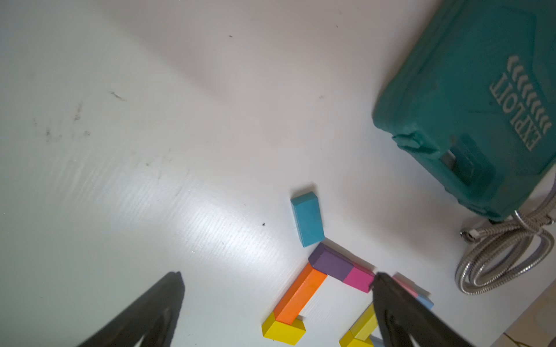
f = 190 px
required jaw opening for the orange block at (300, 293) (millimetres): 31
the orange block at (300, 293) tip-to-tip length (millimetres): 89
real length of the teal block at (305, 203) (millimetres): 61
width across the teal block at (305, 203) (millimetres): 30
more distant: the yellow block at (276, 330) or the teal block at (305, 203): yellow block
